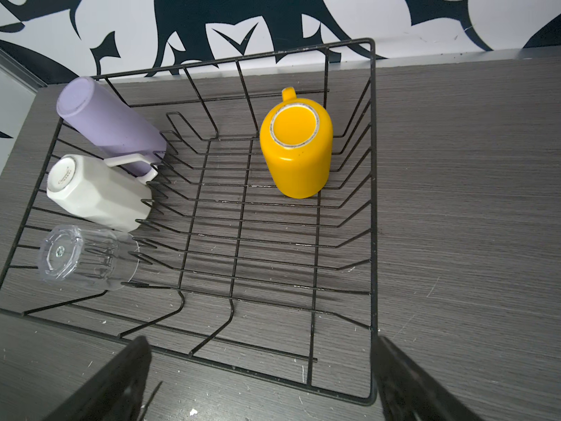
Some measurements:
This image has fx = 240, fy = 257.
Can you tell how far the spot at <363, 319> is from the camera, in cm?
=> 30.0 centimeters
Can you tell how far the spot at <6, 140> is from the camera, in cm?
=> 52.4 centimeters
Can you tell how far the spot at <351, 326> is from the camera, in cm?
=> 30.0 centimeters
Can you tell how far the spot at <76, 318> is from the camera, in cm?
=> 35.8 centimeters
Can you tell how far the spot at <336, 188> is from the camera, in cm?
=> 35.0 centimeters
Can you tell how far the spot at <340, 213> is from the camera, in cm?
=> 34.1 centimeters
